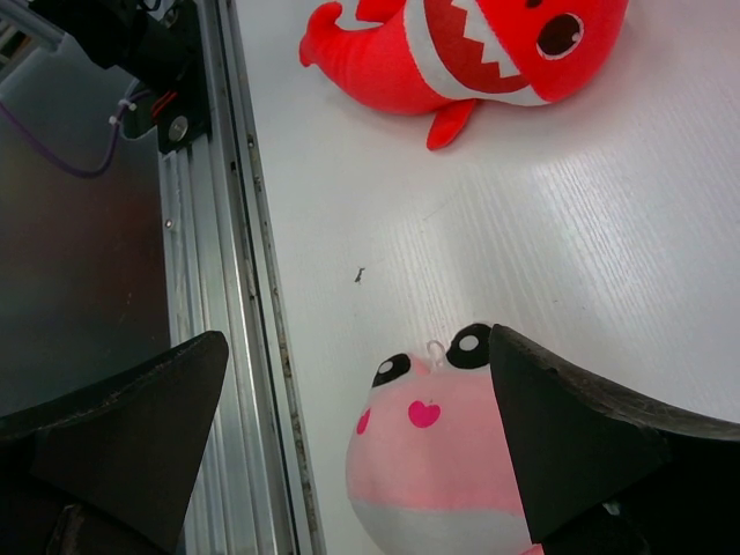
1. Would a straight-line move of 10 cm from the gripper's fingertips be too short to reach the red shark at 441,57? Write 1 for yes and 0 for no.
1
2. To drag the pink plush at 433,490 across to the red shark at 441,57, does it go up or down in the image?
Up
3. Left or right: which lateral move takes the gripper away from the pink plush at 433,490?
Left
